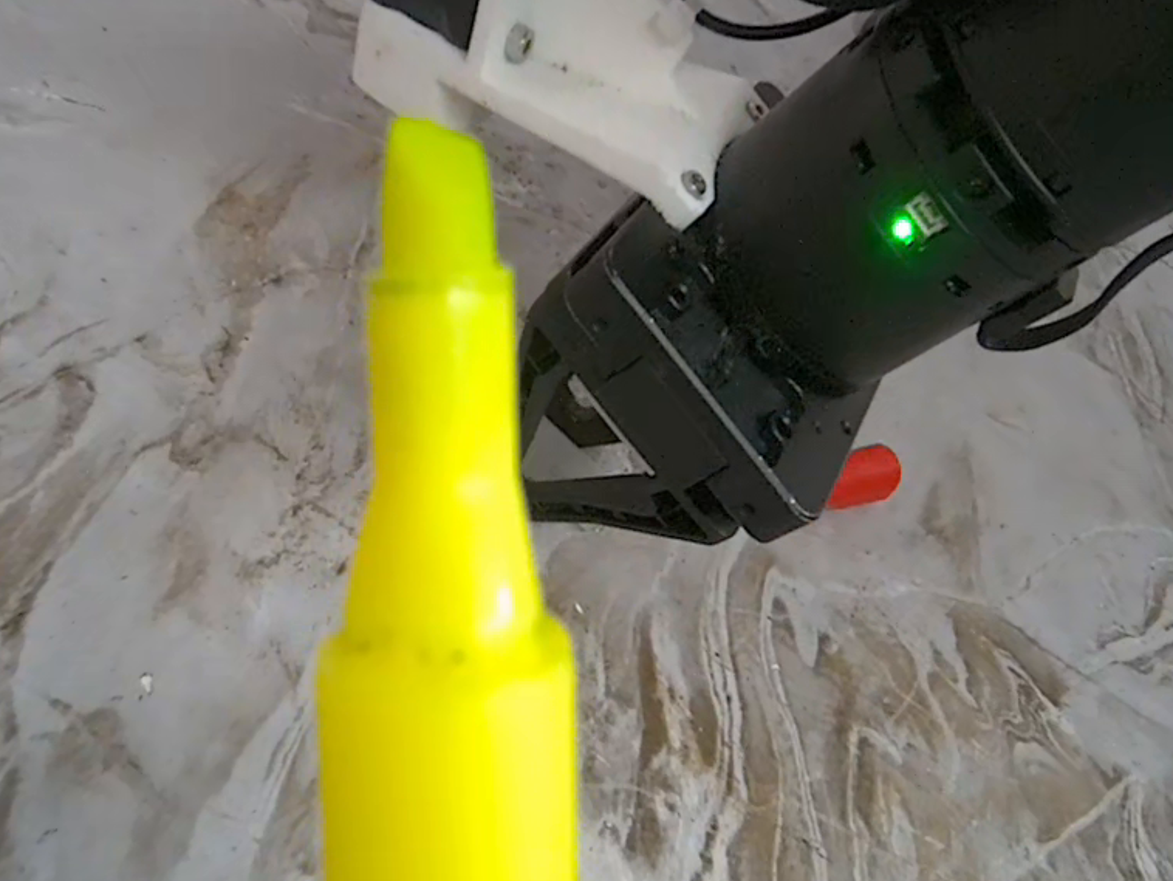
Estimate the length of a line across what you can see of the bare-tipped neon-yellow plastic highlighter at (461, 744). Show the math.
Actual size ≈ 1.4 cm
Endpoints: (320, 750), (575, 740)
Apparent size = √((575 - 320)² + (750 - 740)²) = 255 px
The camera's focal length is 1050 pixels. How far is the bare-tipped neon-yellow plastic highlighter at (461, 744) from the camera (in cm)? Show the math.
Depth = focal length · actual size / apparent size = 1050 · 1.4 / 255 = 5.8 cm
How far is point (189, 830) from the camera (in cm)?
21.9
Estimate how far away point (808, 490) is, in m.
0.21
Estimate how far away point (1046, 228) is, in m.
0.18
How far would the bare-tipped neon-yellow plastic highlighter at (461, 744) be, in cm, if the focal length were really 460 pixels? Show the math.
Depth = focal length · actual size / apparent size = 460 · 1.4 / 255 = 2.5 cm
